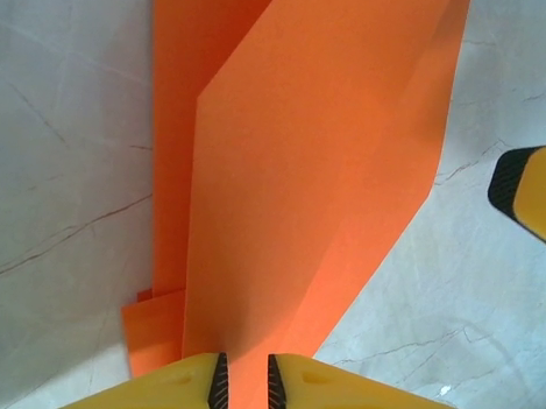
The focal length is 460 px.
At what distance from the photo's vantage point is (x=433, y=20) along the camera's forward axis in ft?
0.393

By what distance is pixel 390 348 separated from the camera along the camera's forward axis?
0.563 feet

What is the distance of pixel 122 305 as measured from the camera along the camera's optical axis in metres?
0.094

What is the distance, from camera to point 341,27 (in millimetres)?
99

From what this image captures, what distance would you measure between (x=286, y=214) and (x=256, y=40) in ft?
0.130

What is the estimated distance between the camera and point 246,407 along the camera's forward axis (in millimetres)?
126

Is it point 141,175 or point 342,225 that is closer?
point 141,175

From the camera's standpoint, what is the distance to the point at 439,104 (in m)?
0.135

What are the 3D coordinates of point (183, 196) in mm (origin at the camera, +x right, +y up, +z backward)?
(-19, 2, -94)

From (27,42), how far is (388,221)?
4.20 inches

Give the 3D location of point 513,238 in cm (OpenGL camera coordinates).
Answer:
(10.4, -1.5, -20.3)

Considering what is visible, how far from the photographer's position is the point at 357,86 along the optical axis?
109mm

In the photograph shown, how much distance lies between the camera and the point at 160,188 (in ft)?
0.295

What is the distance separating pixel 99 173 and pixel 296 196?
0.045m

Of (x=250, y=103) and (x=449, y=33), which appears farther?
(x=449, y=33)

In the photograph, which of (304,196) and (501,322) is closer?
(304,196)

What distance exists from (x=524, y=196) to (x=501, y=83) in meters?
0.076
